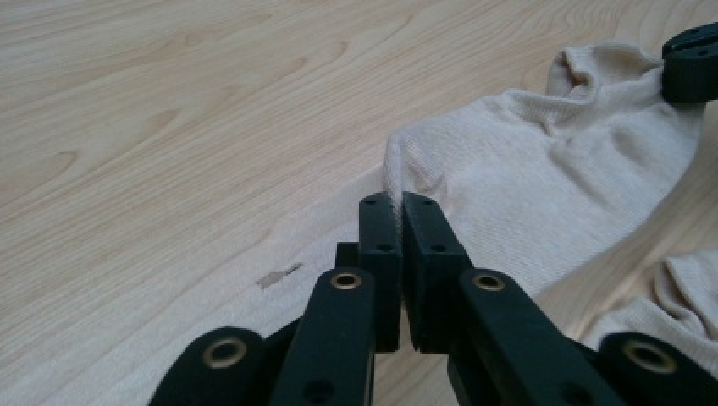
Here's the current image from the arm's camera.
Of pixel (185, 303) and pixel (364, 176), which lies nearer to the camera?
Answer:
pixel (185, 303)
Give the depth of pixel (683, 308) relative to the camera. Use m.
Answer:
0.134
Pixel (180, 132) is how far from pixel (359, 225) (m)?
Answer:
0.140
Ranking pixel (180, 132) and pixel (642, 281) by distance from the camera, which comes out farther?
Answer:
pixel (180, 132)
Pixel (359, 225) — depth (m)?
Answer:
0.092
